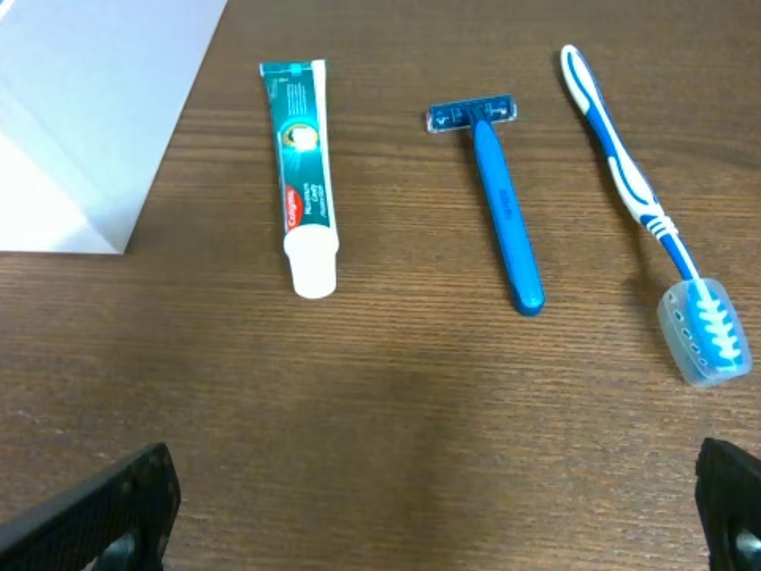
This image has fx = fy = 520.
> The white-and-blue toothbrush on the left side of the tool?
No
> Along the gripper's forward direction, how far do the fingertips have left to the white-and-blue toothbrush? I need it in centimeters.
8.1 cm
> How far forward is the toothpaste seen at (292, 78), measured from the fingertips along where the gripper points? I need it in centimeters.
21.1 cm
